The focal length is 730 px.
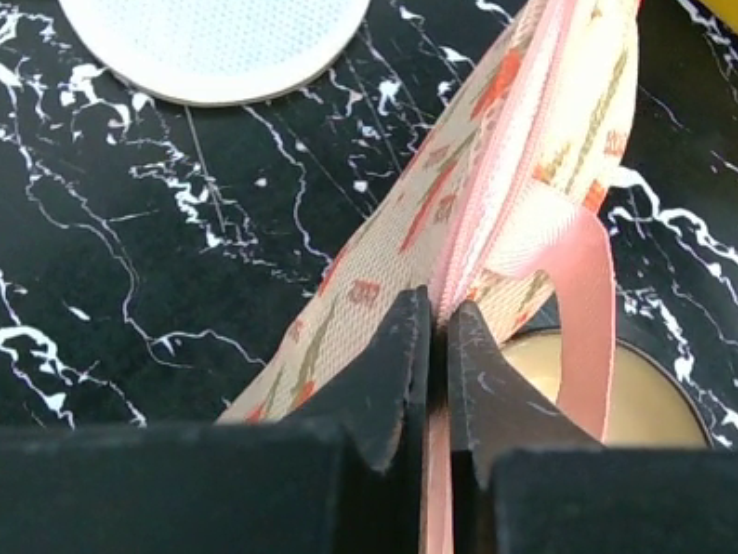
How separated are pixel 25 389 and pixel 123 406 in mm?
43

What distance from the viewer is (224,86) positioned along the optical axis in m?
0.37

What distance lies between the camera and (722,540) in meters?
0.03

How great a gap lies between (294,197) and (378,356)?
0.27m

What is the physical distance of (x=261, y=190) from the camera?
0.37m

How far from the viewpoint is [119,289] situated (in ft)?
1.16

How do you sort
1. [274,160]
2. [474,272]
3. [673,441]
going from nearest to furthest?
[474,272] → [673,441] → [274,160]

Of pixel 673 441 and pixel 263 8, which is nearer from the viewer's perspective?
pixel 673 441

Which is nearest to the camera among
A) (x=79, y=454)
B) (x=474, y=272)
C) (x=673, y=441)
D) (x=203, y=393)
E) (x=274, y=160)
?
(x=79, y=454)

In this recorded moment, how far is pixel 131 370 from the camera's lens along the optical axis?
1.136 ft

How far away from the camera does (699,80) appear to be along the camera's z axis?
39.2 cm

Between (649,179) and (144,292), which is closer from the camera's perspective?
(144,292)

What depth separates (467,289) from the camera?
0.447 ft

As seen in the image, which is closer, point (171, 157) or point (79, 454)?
point (79, 454)

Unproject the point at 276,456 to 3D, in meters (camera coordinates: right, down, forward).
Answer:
(-0.005, 0.009, 0.038)

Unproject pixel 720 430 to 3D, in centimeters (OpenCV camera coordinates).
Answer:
(17.8, 7.8, 35.4)

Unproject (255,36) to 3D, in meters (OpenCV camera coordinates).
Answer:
(-0.059, -0.126, 0.379)

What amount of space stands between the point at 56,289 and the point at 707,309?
321mm

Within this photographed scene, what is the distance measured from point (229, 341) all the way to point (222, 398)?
0.03 meters

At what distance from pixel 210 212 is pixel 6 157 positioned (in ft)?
0.33

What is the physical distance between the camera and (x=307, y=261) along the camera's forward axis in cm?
36.0

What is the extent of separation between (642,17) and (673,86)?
0.151 ft

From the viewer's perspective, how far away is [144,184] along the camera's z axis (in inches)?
14.30
